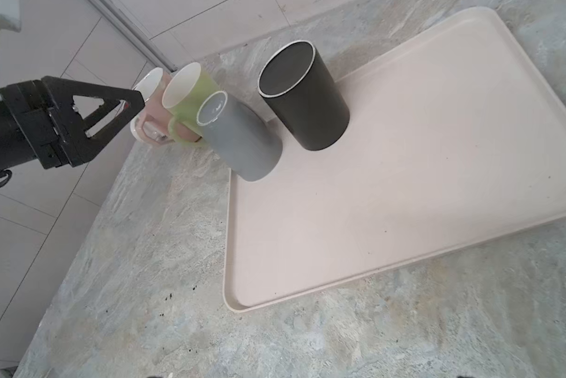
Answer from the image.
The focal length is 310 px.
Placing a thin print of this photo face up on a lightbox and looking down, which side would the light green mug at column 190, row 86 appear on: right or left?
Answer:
left
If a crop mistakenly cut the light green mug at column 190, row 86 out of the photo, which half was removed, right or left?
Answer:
left
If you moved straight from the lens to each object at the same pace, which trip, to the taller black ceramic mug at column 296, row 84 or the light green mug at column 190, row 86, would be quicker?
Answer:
the taller black ceramic mug
